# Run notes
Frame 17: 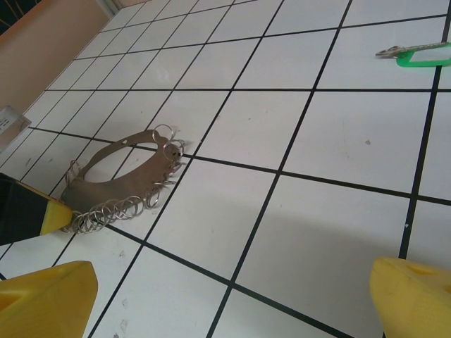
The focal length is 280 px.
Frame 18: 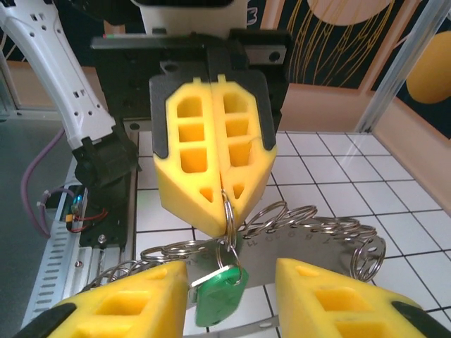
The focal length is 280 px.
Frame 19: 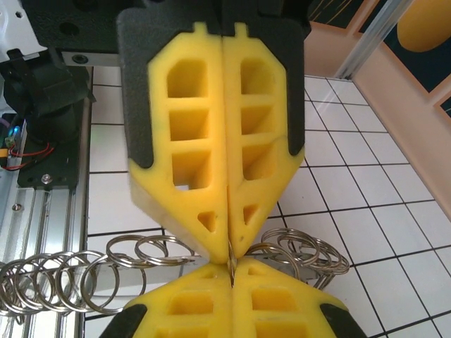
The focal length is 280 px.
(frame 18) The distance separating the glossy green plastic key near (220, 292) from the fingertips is 21 mm.
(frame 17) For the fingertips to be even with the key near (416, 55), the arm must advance 199 mm.
